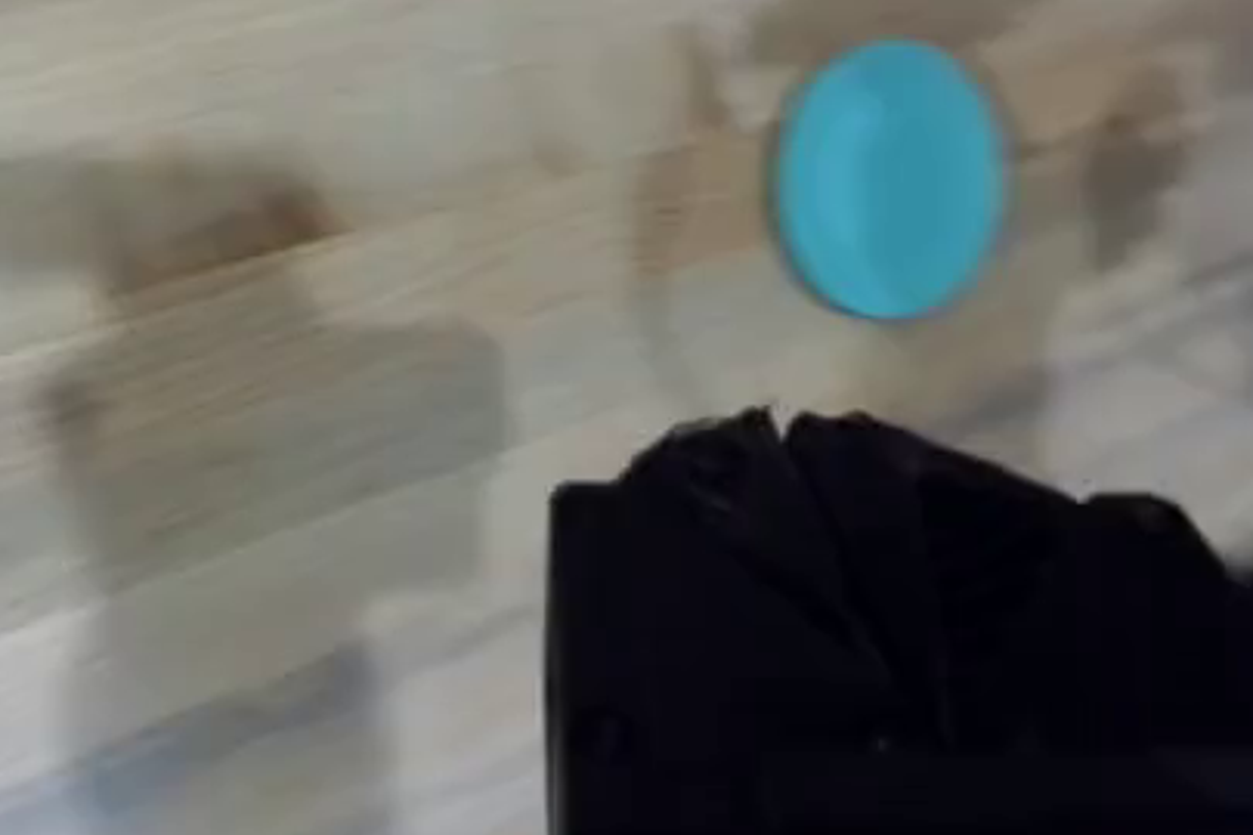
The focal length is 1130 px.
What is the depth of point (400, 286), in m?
0.40
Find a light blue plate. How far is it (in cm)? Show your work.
Position in the image: (892, 143)
Edge pixels: (889, 41), (889, 316)
Span in pixels = 316 − 41 = 275 px
Actual span ≈ 11.4 cm
Distance from the camera = focal length × actual span / span in pixels = 1130 × 11.4 / 275 = 46.8 cm
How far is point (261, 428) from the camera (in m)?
0.38
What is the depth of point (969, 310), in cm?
50.1
